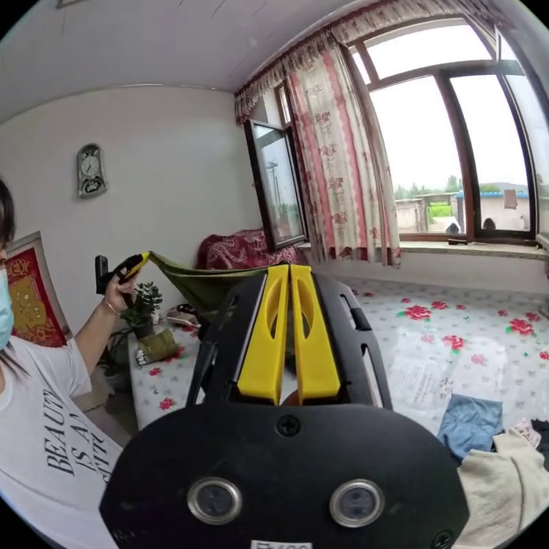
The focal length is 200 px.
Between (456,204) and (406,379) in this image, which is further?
(456,204)

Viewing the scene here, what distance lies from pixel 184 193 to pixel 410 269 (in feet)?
9.395

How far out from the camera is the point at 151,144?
1958 millimetres

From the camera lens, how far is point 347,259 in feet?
7.764

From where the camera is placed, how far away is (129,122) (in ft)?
5.576

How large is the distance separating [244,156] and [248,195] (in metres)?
0.633

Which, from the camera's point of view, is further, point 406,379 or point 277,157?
point 277,157

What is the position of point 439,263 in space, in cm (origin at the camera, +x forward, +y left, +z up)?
(162.5, -167.0, 10.9)

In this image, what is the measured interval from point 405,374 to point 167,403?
1.518m

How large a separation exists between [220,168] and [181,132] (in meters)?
0.766

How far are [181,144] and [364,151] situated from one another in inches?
89.25

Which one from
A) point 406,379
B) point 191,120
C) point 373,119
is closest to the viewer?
point 406,379

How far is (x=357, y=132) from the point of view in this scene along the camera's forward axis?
1668 millimetres

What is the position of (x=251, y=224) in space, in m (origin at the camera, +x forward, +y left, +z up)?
(2.998, 0.346, 0.754)

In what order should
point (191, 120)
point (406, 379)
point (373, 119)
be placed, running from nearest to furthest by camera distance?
point (406, 379) < point (373, 119) < point (191, 120)

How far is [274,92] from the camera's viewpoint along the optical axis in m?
2.298

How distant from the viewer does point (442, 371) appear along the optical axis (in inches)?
34.64

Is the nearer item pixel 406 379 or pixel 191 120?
pixel 406 379

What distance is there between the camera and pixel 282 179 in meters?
2.564

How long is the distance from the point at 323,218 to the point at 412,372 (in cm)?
191.3

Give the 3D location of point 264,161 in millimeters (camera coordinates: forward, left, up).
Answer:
(2365, 143, 1452)

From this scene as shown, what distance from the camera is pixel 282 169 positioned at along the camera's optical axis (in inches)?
100.12

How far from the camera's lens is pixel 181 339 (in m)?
1.825
